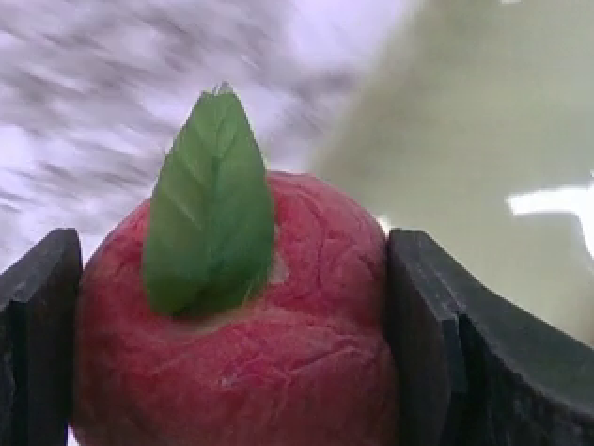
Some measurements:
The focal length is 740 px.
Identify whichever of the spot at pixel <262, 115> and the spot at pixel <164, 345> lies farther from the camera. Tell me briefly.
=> Farther: the spot at pixel <262, 115>
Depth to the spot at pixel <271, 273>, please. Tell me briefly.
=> Maybe 4.8 inches.
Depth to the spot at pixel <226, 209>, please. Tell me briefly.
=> About 4.6 inches.
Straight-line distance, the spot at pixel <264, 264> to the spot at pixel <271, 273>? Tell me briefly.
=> Around 0.1 inches.
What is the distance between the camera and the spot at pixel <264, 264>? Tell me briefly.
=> 4.7 inches, roughly.
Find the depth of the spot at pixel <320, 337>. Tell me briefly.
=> About 4.6 inches.
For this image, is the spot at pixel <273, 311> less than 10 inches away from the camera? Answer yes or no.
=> yes
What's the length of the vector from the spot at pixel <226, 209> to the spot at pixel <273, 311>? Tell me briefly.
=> About 0.7 inches.
